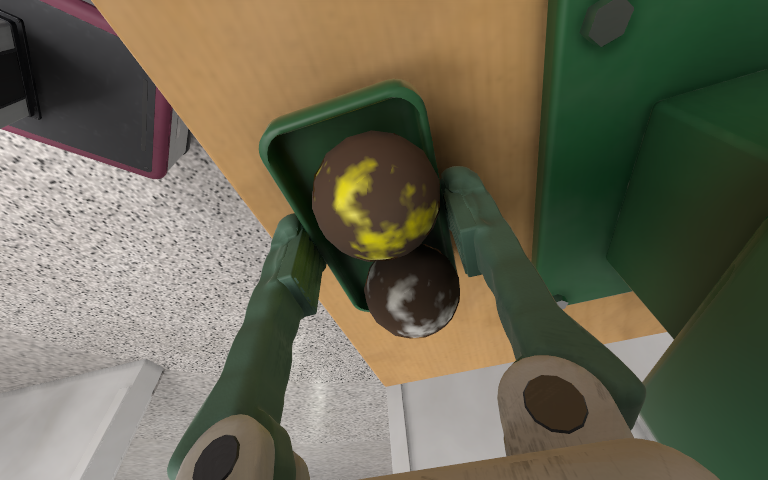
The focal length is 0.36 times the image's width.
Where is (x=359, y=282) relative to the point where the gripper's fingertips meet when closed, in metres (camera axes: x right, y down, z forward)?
(-0.011, 0.032, 0.031)

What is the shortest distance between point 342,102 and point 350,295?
95 mm

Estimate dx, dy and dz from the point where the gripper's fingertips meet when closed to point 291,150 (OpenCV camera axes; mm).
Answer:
(-32, -25, -23)

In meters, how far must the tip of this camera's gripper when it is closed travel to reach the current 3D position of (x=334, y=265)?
0.030

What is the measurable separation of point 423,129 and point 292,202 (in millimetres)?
55

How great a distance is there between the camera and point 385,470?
4.738m

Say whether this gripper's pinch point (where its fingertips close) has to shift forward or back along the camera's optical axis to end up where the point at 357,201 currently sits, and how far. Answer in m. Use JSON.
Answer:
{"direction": "back", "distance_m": 0.053}

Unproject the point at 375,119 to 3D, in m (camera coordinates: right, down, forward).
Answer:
(-0.003, -0.043, 0.107)

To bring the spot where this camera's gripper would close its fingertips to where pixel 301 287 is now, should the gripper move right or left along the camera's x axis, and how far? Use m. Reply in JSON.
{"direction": "left", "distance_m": 0.027}

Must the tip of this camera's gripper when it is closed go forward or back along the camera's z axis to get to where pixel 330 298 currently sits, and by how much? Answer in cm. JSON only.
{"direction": "forward", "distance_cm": 8.2}

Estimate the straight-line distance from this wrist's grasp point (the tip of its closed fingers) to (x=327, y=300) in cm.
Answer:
10.6

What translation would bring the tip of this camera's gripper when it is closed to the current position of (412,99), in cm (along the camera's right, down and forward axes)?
(1.1, -3.5, -4.2)

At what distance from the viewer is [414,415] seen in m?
1.281

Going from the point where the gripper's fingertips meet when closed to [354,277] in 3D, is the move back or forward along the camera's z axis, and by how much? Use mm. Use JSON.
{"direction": "forward", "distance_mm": 27}

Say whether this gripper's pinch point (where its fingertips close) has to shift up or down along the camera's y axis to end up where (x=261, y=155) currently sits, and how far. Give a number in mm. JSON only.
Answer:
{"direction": "up", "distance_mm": 20}

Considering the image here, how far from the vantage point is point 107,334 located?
5.759ft

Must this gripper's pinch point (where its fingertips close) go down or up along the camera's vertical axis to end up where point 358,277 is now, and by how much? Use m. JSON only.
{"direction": "down", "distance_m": 0.029}

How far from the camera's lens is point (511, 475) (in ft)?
0.119

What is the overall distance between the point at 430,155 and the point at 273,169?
5.5cm

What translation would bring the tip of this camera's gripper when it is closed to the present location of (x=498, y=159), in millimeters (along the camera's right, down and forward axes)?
(60, -32, 15)
